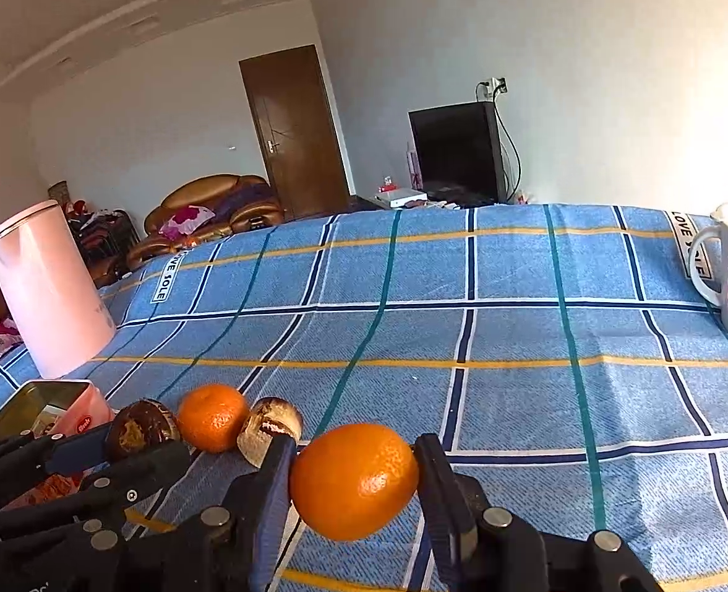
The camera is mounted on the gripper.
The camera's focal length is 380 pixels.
The spot at pixel (261, 282) sits 41 centimetres from the camera.
The spot at pixel (182, 324) sits 40 centimetres from the camera.
The spot at pixel (297, 539) sits 15 centimetres from the camera.
The spot at pixel (484, 137) sits 143 centimetres from the camera.
The spot at pixel (648, 140) sits 84 centimetres from the camera.
The spot at pixel (102, 352) sits 41 centimetres from the camera.
The camera is separated from the spot at pixel (398, 295) by 34 centimetres.
Measured in 3D, the distance from the spot at pixel (648, 140) to the spot at pixel (182, 324) is 126 centimetres.
